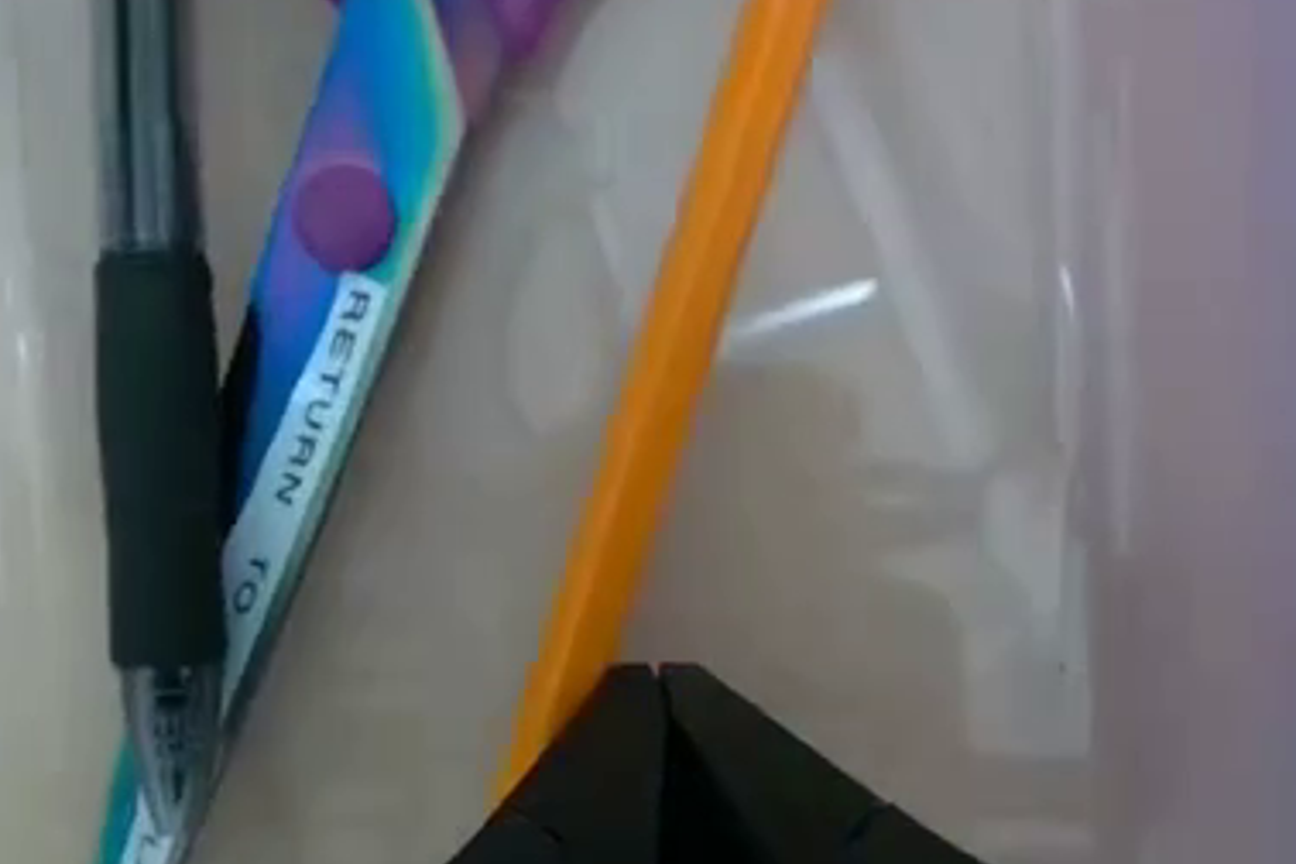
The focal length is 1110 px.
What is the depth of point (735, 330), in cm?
10.4
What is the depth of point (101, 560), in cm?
12.0
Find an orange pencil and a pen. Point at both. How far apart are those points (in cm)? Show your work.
Orange pencil: pixel (762, 25), depth ~ 9.7 cm
Pen: pixel (152, 317), depth ~ 10.2 cm
Gap in the image plane ~ 6.0 cm
Depth gap = 10.2 - 9.7 = 0.5 cm
Distance = sqrt(gap in the image plane**2 + depth gap**2) = sqrt(6.0**2 + 0.5**2) = 6.0 cm
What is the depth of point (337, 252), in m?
0.10
